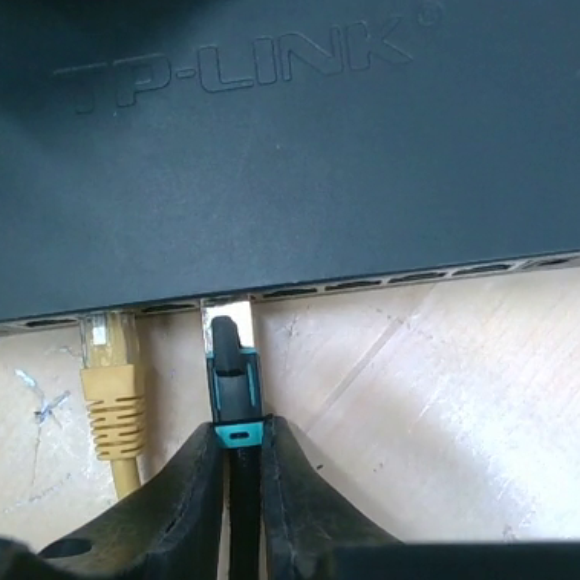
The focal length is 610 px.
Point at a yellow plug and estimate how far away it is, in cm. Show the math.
Position in the image: (114, 387)
Endpoints: (87, 409), (145, 400)
Span in the image = √((145 - 87)² + (409 - 400)²) = 59 px
Actual span ≈ 1.3 cm
Distance from the camera = focal length · actual span / span in the image = 610 · 1.3 / 59 = 13.4 cm
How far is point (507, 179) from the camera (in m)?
0.121
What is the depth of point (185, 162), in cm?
12.9
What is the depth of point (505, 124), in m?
0.122
